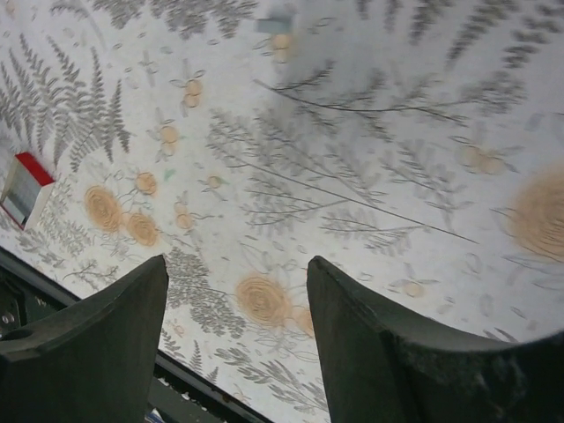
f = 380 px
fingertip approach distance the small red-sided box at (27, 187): 0.15 m
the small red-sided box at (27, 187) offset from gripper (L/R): left 0.18 m
